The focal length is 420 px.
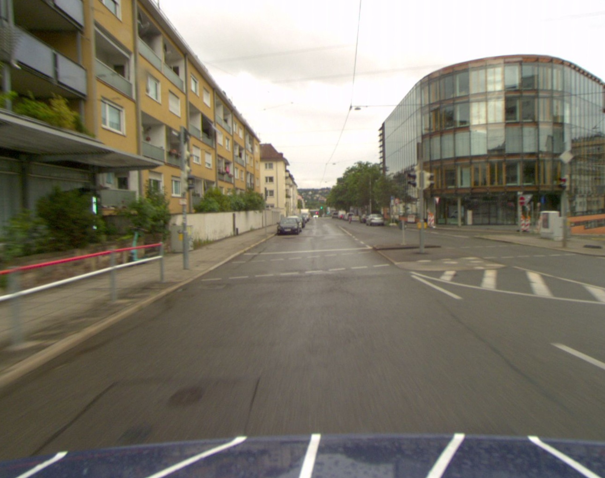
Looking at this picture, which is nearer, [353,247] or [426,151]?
[353,247]

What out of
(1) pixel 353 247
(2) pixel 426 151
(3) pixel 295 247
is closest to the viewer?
(1) pixel 353 247

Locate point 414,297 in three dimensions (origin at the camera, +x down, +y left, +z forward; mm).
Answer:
(1118, -2180, 8182)

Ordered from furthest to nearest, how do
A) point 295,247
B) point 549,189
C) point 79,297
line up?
point 549,189, point 295,247, point 79,297

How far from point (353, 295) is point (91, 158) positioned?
9.44 meters

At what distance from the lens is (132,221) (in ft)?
58.8

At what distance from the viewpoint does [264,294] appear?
31.5 feet

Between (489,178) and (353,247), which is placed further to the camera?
(489,178)

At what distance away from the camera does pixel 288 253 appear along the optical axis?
18.4 m

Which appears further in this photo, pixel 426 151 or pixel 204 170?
pixel 426 151

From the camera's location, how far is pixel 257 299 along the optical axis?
8.94 m

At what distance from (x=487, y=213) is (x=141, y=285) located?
135ft

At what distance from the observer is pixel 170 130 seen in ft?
94.8

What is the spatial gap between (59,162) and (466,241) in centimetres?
1914

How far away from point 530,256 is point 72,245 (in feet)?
46.6

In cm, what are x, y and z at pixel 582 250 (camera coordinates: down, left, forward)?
(44, -1115, 1645)

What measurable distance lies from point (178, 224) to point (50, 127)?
6.22 meters

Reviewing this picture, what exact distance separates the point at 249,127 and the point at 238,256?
151 feet

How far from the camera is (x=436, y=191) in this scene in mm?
46551

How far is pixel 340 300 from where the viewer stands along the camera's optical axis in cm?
826

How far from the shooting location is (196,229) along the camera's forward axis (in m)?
21.7

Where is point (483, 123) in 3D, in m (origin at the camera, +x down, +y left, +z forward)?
(-11.73, -18.44, 41.96)

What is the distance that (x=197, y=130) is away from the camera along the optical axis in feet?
112
